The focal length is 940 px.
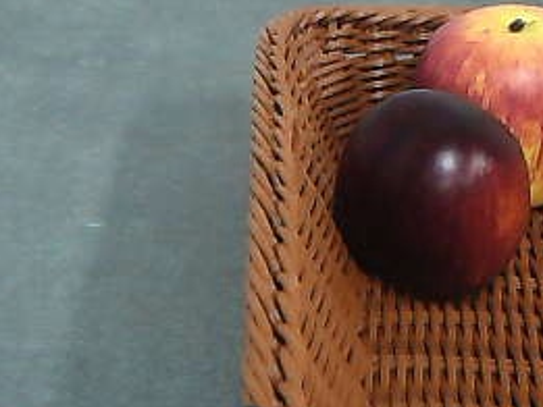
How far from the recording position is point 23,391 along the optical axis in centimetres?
28.9

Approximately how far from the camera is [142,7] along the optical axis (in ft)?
1.862

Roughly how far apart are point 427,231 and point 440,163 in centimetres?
2.2

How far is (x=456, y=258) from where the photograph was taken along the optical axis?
11.78 inches

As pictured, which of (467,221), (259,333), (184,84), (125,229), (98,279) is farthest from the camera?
(184,84)

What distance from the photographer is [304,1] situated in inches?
23.06

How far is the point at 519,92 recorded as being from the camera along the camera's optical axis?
1.091ft

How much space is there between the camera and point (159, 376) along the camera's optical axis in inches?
11.71

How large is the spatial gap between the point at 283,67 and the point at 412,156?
0.077 metres

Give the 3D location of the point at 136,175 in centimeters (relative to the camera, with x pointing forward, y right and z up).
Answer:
(39.9, -5.8, 1.2)

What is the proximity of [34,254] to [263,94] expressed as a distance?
10.4 centimetres

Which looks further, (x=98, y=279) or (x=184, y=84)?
(x=184, y=84)

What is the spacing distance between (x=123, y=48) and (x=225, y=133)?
0.364 feet

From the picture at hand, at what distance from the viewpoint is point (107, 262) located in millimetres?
347

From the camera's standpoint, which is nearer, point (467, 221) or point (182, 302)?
point (467, 221)

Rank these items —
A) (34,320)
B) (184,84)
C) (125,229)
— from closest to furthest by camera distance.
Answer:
(34,320) → (125,229) → (184,84)

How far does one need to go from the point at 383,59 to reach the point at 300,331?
0.207m

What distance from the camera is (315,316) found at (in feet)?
0.831

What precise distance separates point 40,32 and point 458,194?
31.6 cm

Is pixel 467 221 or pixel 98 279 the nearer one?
pixel 467 221

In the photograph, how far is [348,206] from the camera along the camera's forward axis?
316 mm

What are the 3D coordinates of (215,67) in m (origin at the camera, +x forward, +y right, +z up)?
(0.495, -0.030, 0.072)

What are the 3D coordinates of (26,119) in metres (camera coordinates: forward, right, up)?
(0.439, -0.115, 0.040)
